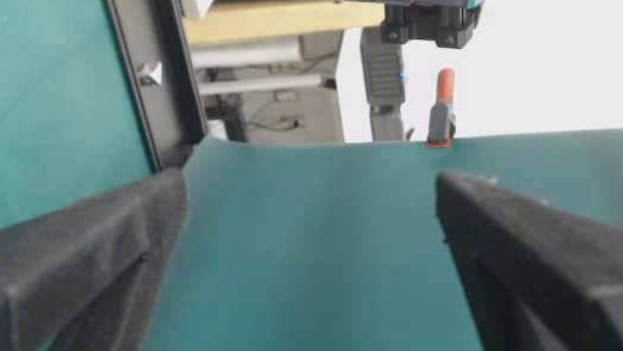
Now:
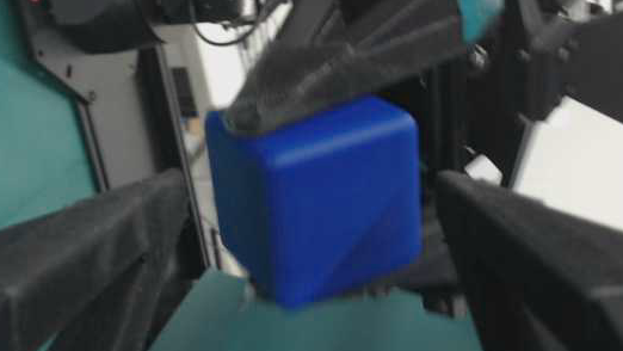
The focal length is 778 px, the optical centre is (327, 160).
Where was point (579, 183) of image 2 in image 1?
[523, 79]
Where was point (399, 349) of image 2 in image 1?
[382, 184]
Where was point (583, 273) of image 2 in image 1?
on the gripper
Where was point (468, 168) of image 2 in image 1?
out of view
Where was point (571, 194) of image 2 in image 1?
[516, 89]
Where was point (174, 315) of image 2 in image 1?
[183, 171]
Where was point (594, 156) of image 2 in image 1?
[537, 53]
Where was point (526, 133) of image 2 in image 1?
out of view
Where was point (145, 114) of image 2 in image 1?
out of view
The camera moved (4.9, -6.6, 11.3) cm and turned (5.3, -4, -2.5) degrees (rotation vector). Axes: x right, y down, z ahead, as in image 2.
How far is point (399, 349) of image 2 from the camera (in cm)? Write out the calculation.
Match in image 1: (382, 184)
Lens distortion: small
Corrected for the turn = (382, 184) rotated by (-5.3, 4, 2.5) degrees = (435, 261)
Parallax in y = 261 - 349 = -88 px
Pixels from centre = 261 - 160 = 101 px
Depth = (focal length * move down - pixels from centre * move ahead) / parallax = (778 * (-6.6) - 101 * 11.3) / (-88) = (-5134.8 - 1141.3) / (-88) = -6276.1 / (-88) = 71.3 cm
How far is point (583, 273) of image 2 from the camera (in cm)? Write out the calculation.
Match in image 1: it moves with the camera, so can't triangulate
Depth by eye ~ 9.5 cm
